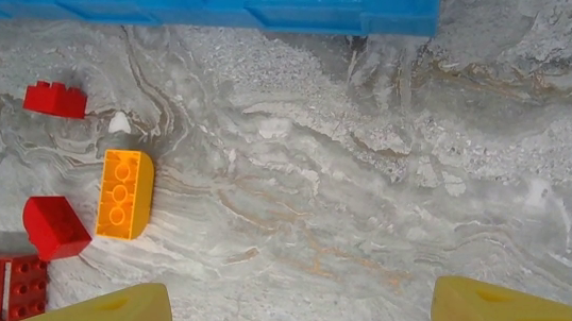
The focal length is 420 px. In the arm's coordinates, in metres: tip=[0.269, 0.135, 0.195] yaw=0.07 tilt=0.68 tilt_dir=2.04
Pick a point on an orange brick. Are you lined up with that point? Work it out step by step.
Orange brick: at (124, 195)
Where the gripper would land if it went straight down: (385, 244)
Gap right in the picture: about -0.184 m
Gap up in the picture: about 0.035 m
Picture right, in the arm's axes = (cos(yaw), sin(yaw)) = (cos(0.07), sin(0.07)) = (0.998, 0.070)
Picture up, in the arm's axes = (-sin(yaw), cos(yaw)) = (-0.070, 0.998)
Move = gap right * picture right + gap up * picture up = -0.184 * (0.998, 0.070) + 0.035 * (-0.070, 0.998) = (-0.186, 0.022) m
Goal = tip + move = (0.269, 0.135) + (-0.186, 0.022) = (0.083, 0.157) m
Distance to move = sqrt((-0.186)^2 + 0.022^2) = 0.187 m
Lined up (within 0.02 m)? 0.187 >= 0.02, so no
